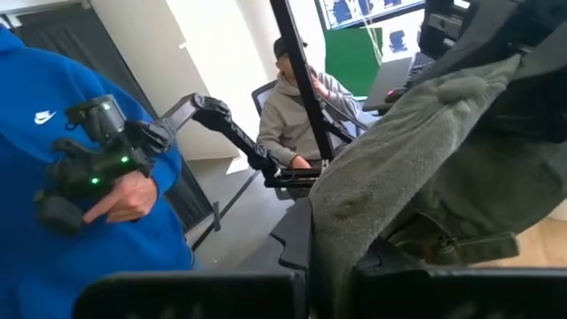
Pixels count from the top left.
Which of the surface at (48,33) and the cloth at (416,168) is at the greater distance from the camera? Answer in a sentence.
Of the two, the surface at (48,33) and the cloth at (416,168), the farther is the surface at (48,33).
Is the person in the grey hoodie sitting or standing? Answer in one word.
Sitting
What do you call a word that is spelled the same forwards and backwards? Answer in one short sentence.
It is called a palindrome.
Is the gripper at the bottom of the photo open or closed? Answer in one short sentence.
The gripper looks at least partly open, with fabric between its jaws.
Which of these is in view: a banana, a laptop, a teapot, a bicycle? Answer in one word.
Laptop
